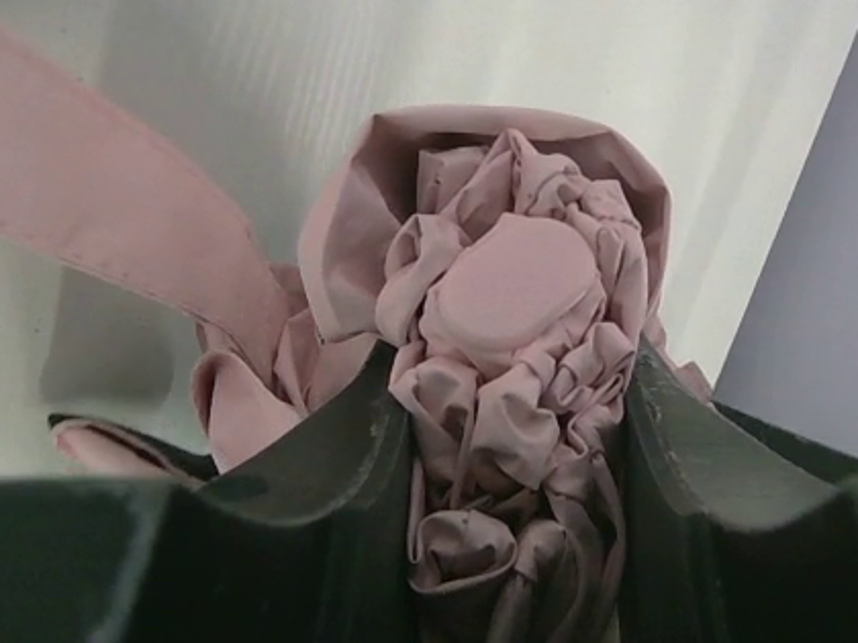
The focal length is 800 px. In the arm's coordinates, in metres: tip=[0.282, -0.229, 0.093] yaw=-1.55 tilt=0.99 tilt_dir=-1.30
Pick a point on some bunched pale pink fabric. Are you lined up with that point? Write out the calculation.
Bunched pale pink fabric: pixel (515, 288)
Where the gripper would land if lowered vertically: (236, 199)
Error right in the picture ≈ -0.023 m, ignoring height (the point only appears right of the landing spot because of the viewpoint)
Error up in the picture ≈ 0.035 m, ignoring height (the point only appears below the landing spot because of the viewpoint)
Picture right, in the arm's axes = (cos(yaw), sin(yaw)) = (cos(-1.55), sin(-1.55)) = (0.021, -1.000)
Picture up, in the arm's axes = (-sin(yaw), cos(yaw)) = (1.000, 0.021)
Move = error right * picture right + error up * picture up = -0.023 * (0.021, -1.000) + 0.035 * (1.000, 0.021) = (0.035, 0.024) m
New position = tip + move = (0.282, -0.229) + (0.035, 0.024) = (0.317, -0.205) m
Distance to move = sqrt(0.035^2 + 0.024^2) = 0.042 m
Lined up (within 0.02 m)? 0.042 >= 0.02, so no
